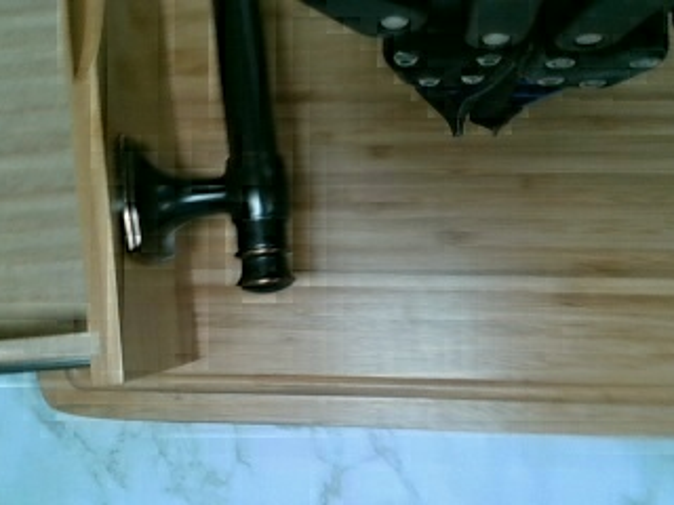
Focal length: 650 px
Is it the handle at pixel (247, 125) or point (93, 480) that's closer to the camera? It's the handle at pixel (247, 125).
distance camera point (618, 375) About 31.3 centimetres.
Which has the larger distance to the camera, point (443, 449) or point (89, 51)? Point (443, 449).
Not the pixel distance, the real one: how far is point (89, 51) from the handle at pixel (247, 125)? roughly 6.7 centimetres
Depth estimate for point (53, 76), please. Roughly 35.3 centimetres.
